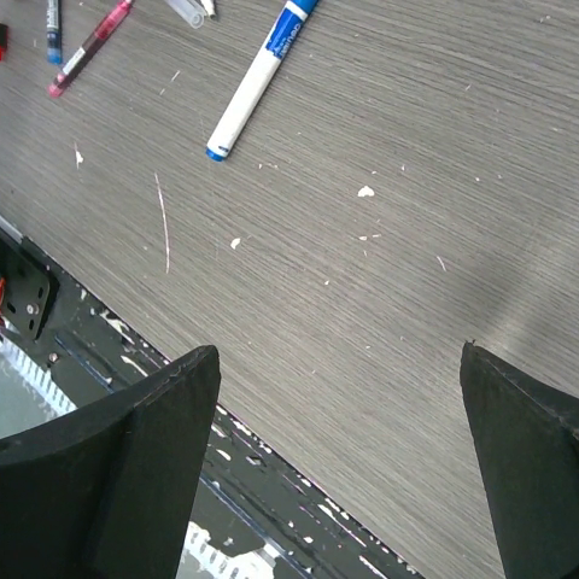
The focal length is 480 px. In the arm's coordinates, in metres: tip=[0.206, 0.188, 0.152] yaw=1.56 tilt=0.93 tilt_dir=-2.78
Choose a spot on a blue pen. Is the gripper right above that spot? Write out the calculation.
Blue pen: pixel (282, 35)
Spot straight below the gripper: (445, 320)
Offset right in the image: about -0.099 m
Offset up in the image: about 0.178 m
Image right, in the arm's axes = (cos(yaw), sin(yaw)) = (cos(1.56), sin(1.56)) = (0.011, 1.000)
Image up, in the arm's axes = (-sin(yaw), cos(yaw)) = (-1.000, 0.011)
Move = offset right * image right + offset up * image up = -0.099 * (0.011, 1.000) + 0.178 * (-1.000, 0.011) = (-0.179, -0.097) m
New position = tip + move = (0.206, 0.188) + (-0.179, -0.097) = (0.027, 0.091) m
Distance to move = sqrt((-0.179)^2 + (-0.097)^2) = 0.204 m
Lined up (within 0.02 m)? 0.204 >= 0.02, so no
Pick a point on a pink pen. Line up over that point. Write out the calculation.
Pink pen: pixel (68, 77)
Spot straight below the gripper: (445, 320)
Offset right in the image: about -0.330 m
Offset up in the image: about 0.200 m
Image right, in the arm's axes = (cos(yaw), sin(yaw)) = (cos(1.56), sin(1.56)) = (0.011, 1.000)
Image up, in the arm's axes = (-sin(yaw), cos(yaw)) = (-1.000, 0.011)
Move = offset right * image right + offset up * image up = -0.330 * (0.011, 1.000) + 0.200 * (-1.000, 0.011) = (-0.204, -0.328) m
New position = tip + move = (0.206, 0.188) + (-0.204, -0.328) = (0.002, -0.140) m
Distance to move = sqrt((-0.204)^2 + (-0.328)^2) = 0.386 m
Lined up to begin with (within 0.02 m)? 0.386 >= 0.02, so no
